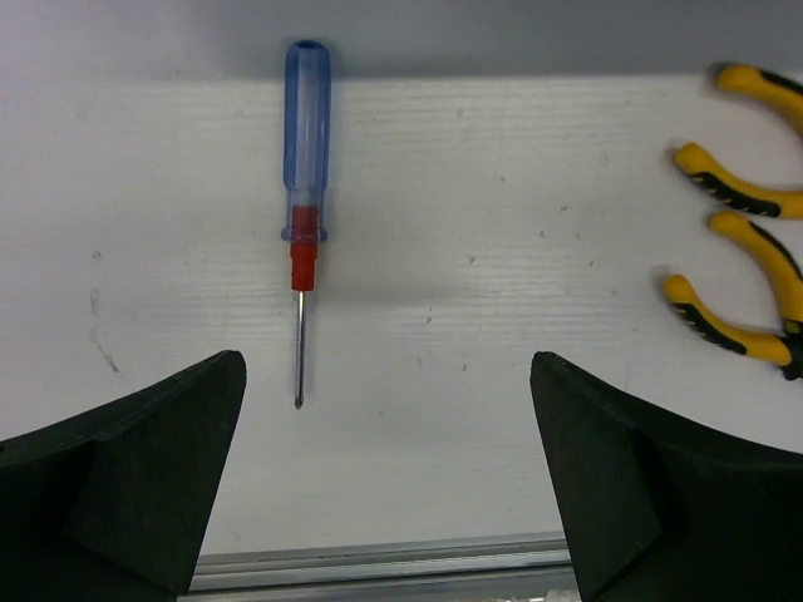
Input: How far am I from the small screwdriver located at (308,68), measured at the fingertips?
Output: 12.5 cm
